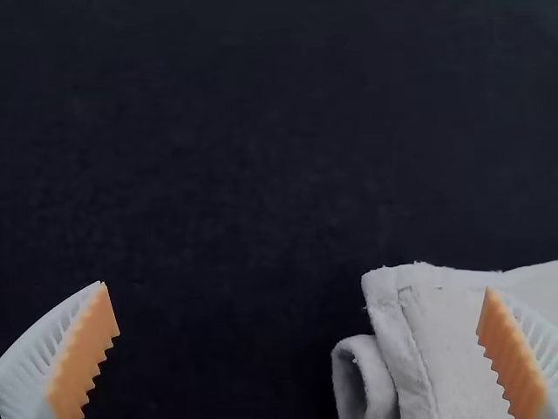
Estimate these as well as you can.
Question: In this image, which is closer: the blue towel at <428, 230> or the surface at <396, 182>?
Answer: no blue towel visible

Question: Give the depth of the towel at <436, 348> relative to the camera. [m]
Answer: 0.160 meters

